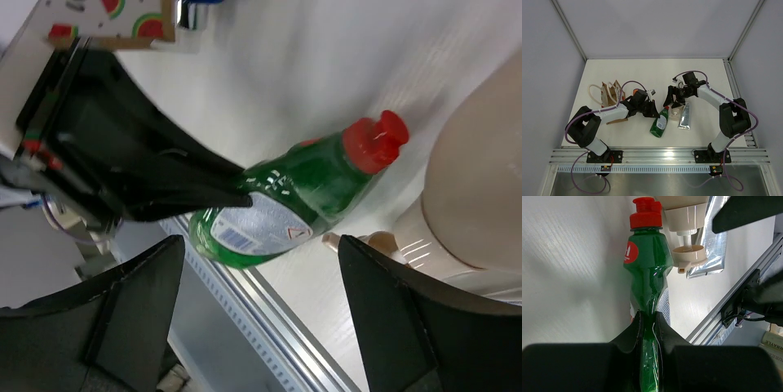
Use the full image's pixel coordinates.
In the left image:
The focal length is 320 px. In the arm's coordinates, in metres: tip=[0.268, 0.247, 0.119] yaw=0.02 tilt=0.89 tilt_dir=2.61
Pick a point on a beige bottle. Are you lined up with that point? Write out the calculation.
Beige bottle: pixel (481, 188)
Going straight down, the gripper lands at: (337, 199)
Gap right in the picture ≈ 0.070 m
Gap up in the picture ≈ 0.033 m
Picture right, in the arm's axes = (cos(yaw), sin(yaw)) = (cos(0.02), sin(0.02)) = (1.000, 0.020)
Picture up, in the arm's axes = (-sin(yaw), cos(yaw)) = (-0.020, 1.000)
Move = gap right * picture right + gap up * picture up = 0.070 * (1.000, 0.020) + 0.033 * (-0.020, 1.000) = (0.069, 0.034) m
Goal = tip + move = (0.268, 0.247) + (0.069, 0.034) = (0.337, 0.281) m
Distance to move = sqrt(0.069^2 + 0.034^2) = 0.077 m
Lined up (within 0.02 m)? 0.077 >= 0.02, so no
